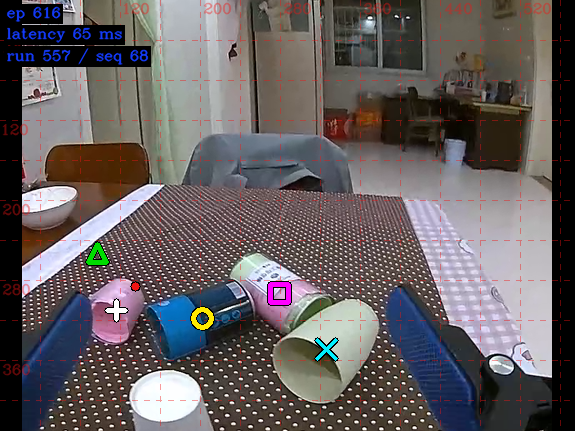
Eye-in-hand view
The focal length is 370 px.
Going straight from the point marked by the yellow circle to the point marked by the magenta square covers nine centimetres.
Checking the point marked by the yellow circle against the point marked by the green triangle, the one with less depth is the point marked by the yellow circle.
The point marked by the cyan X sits thirty-one centimetres from the camera.
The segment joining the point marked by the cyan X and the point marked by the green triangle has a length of forty-seven centimetres.
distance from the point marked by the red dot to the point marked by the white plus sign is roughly four centimetres
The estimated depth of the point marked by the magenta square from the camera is forty-one centimetres.
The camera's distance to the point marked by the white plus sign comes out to forty-one centimetres.
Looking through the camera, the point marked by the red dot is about forty-three centimetres away.
